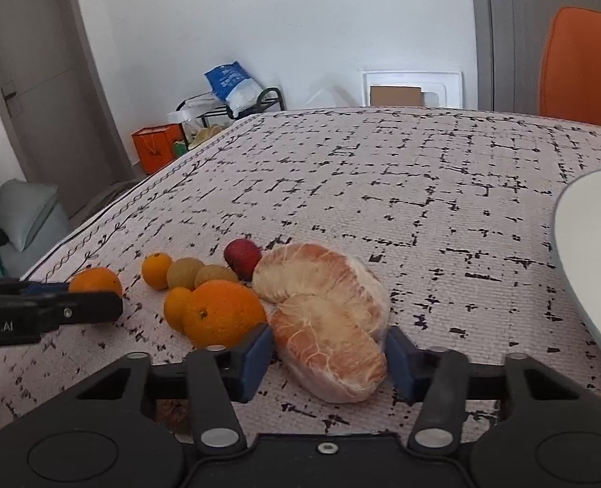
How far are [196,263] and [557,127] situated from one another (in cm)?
39.3

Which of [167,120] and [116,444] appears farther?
[167,120]

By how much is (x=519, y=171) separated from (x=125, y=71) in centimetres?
272.7

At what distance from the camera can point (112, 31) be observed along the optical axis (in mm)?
2041

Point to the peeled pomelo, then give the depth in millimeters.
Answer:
[325,319], 164 millimeters

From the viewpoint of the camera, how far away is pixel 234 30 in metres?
1.72

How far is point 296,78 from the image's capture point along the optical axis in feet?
5.76

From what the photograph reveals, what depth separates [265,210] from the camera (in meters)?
0.28

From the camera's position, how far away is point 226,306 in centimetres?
16.3

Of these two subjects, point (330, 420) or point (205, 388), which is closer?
point (205, 388)

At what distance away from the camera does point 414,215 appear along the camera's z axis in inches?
9.37

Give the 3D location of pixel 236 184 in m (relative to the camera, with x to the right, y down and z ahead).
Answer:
(-0.061, -0.057, 0.340)

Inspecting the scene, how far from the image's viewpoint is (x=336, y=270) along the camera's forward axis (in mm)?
191

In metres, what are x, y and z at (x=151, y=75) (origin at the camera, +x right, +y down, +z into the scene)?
(-1.026, -1.136, 2.139)

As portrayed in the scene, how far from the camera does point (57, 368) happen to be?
0.19 m

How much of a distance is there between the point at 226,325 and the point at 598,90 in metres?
0.69

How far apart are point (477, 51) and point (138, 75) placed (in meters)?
2.13

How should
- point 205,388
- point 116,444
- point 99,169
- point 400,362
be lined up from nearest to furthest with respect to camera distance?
point 116,444 → point 205,388 → point 400,362 → point 99,169
